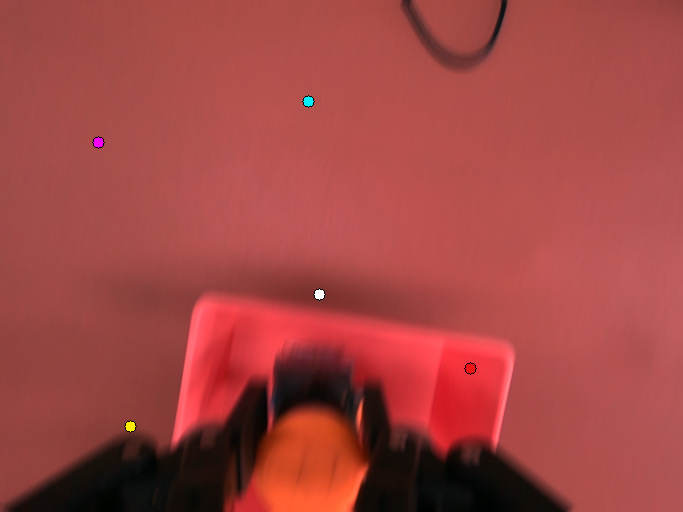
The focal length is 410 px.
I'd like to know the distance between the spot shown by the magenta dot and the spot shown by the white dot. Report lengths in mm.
The 3D distance between the spot shown by the magenta dot and the spot shown by the white dot comes to 154 mm.
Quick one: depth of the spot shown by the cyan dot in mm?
Relative to the camera, the spot shown by the cyan dot sits at a depth of 244 mm.
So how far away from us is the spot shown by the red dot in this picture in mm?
The distance from the camera to the spot shown by the red dot is 219 mm.
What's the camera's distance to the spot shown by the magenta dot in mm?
Looking through the camera, the spot shown by the magenta dot is about 233 mm away.
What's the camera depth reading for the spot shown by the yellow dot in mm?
The z-distance from the camera to the spot shown by the yellow dot is 239 mm.
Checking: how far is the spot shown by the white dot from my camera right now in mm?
The depth of the spot shown by the white dot is 248 mm.
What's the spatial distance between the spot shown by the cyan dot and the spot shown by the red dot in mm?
The 3D distance between the spot shown by the cyan dot and the spot shown by the red dot comes to 177 mm.
